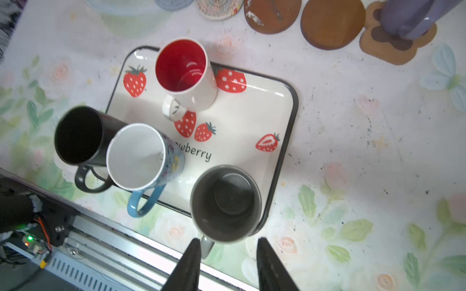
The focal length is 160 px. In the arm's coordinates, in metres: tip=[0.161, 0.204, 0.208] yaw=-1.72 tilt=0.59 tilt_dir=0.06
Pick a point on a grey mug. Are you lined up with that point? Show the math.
Grey mug: pixel (225, 203)
Spot straight below the gripper: (241, 197)
Offset right in the image ~ -0.029 m
Offset up in the image ~ -0.010 m
Image right, in the arm's axes = (cos(yaw), sin(yaw)) = (cos(-1.72), sin(-1.72)) = (-0.149, -0.989)
Image up, in the arm's axes = (-sin(yaw), cos(yaw)) = (0.989, -0.149)
Move = offset right * image right + offset up * image up = -0.029 * (-0.149, -0.989) + (-0.010) * (0.989, -0.149) = (-0.006, 0.030) m
New position = tip + move = (0.161, 0.204) + (-0.006, 0.030) = (0.155, 0.234) m
Distance to move = sqrt((-0.006)**2 + 0.030**2) = 0.031 m
Lined up (within 0.02 m)? 0.031 >= 0.02, so no
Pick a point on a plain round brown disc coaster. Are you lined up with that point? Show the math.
Plain round brown disc coaster: pixel (332, 20)
Spot straight below the gripper: (241, 197)
Offset right in the image ~ 0.169 m
Offset up in the image ~ 0.300 m
Image right, in the arm's axes = (cos(yaw), sin(yaw)) = (cos(-1.72), sin(-1.72)) = (-0.149, -0.989)
Image up, in the arm's axes = (-sin(yaw), cos(yaw)) = (0.989, -0.149)
Move = offset right * image right + offset up * image up = 0.169 * (-0.149, -0.989) + 0.300 * (0.989, -0.149) = (0.272, -0.212) m
New position = tip + move = (0.161, 0.204) + (0.272, -0.212) = (0.433, -0.008) m
Distance to move = sqrt(0.272**2 + (-0.212)**2) = 0.345 m
Lined up (within 0.02 m)? 0.345 >= 0.02, so no
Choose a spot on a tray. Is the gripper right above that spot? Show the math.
Tray: pixel (251, 113)
Spot straight below the gripper: (241, 197)
Offset right in the image ~ 0.020 m
Offset up in the image ~ 0.144 m
Image right, in the arm's axes = (cos(yaw), sin(yaw)) = (cos(-1.72), sin(-1.72)) = (-0.149, -0.989)
Image up, in the arm's axes = (-sin(yaw), cos(yaw)) = (0.989, -0.149)
Move = offset right * image right + offset up * image up = 0.020 * (-0.149, -0.989) + 0.144 * (0.989, -0.149) = (0.139, -0.041) m
New position = tip + move = (0.161, 0.204) + (0.139, -0.041) = (0.300, 0.163) m
Distance to move = sqrt(0.139**2 + (-0.041)**2) = 0.145 m
Lined up (within 0.02 m)? 0.145 >= 0.02, so no
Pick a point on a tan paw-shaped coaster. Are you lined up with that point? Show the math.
Tan paw-shaped coaster: pixel (395, 50)
Spot straight below the gripper: (241, 197)
Offset right in the image ~ 0.270 m
Offset up in the image ~ 0.240 m
Image right, in the arm's axes = (cos(yaw), sin(yaw)) = (cos(-1.72), sin(-1.72)) = (-0.149, -0.989)
Image up, in the arm's axes = (-sin(yaw), cos(yaw)) = (0.989, -0.149)
Move = offset right * image right + offset up * image up = 0.270 * (-0.149, -0.989) + 0.240 * (0.989, -0.149) = (0.197, -0.303) m
New position = tip + move = (0.161, 0.204) + (0.197, -0.303) = (0.358, -0.099) m
Distance to move = sqrt(0.197**2 + (-0.303)**2) = 0.361 m
Lined up (within 0.02 m)? 0.361 >= 0.02, so no
